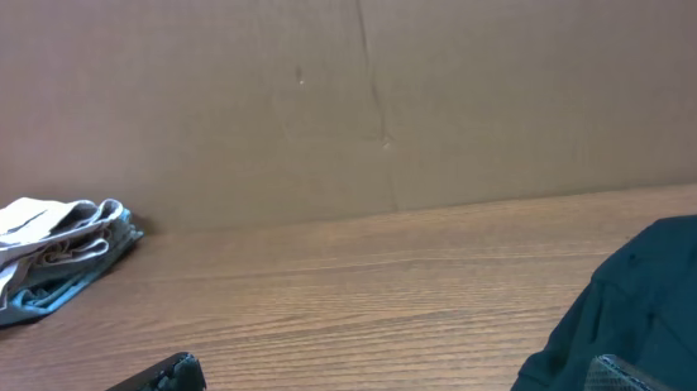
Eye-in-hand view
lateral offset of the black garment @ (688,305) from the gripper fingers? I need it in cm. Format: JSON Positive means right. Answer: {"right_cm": 22.9}
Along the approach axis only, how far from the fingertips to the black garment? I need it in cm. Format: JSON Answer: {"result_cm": 19.3}
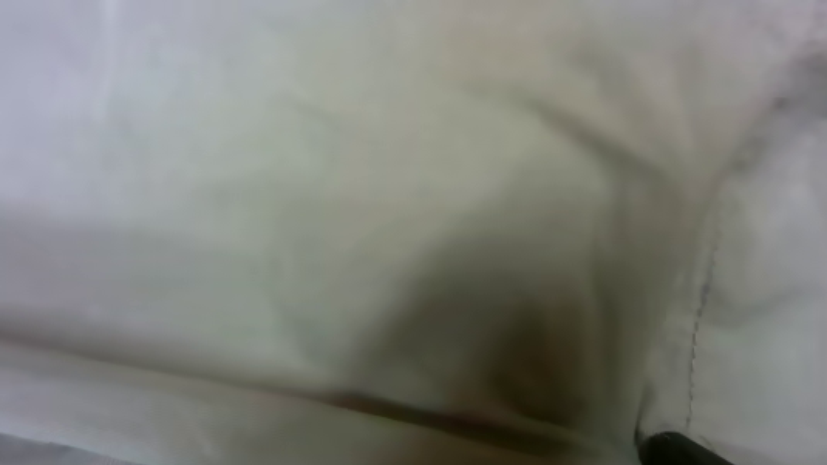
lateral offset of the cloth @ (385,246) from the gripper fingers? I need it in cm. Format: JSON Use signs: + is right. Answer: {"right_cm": -1.2}
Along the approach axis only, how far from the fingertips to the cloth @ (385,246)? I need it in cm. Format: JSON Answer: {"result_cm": 3.0}
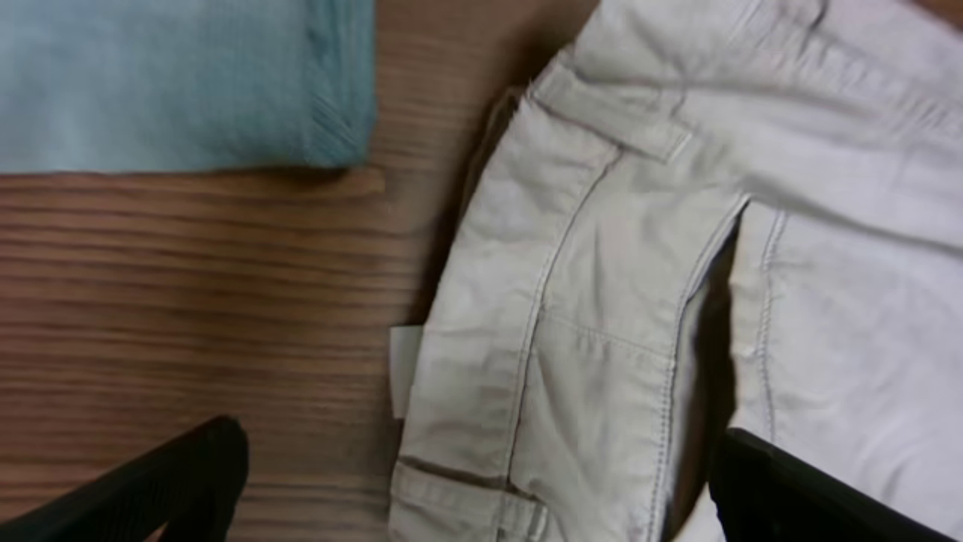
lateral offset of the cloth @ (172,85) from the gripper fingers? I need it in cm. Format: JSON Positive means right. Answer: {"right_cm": -9.0}
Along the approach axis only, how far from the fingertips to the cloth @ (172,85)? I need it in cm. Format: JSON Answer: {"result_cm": 7.9}
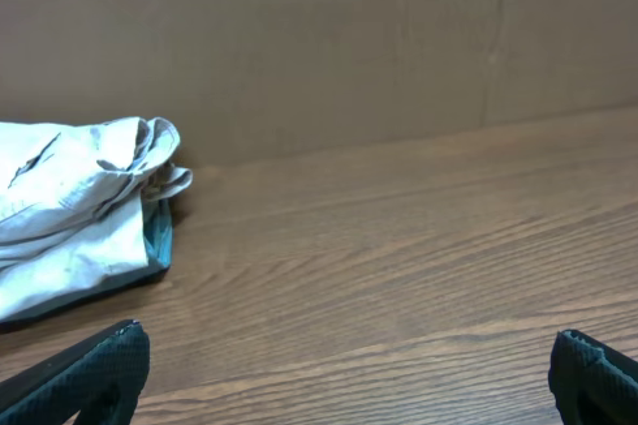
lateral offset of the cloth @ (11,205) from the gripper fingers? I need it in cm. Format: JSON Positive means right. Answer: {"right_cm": -25.4}
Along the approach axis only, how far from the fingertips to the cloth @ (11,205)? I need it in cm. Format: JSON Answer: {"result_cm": 20.4}
